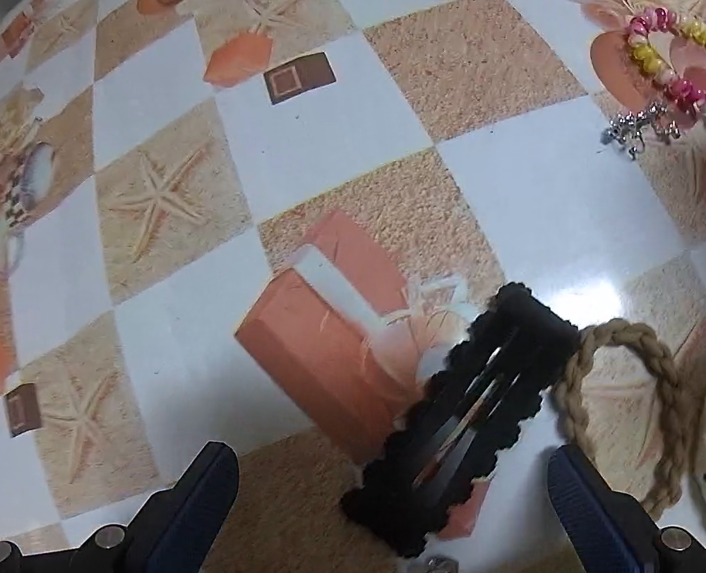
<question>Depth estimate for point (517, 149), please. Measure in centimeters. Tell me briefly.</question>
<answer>13.3 cm or so.</answer>
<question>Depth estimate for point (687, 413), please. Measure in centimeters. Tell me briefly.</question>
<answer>10.3 cm or so.</answer>
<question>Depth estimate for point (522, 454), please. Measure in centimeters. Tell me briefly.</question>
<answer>11.2 cm or so.</answer>
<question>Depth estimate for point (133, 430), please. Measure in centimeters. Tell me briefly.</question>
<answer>13.4 cm or so.</answer>
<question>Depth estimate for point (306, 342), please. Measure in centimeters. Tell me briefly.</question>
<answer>13.1 cm or so.</answer>
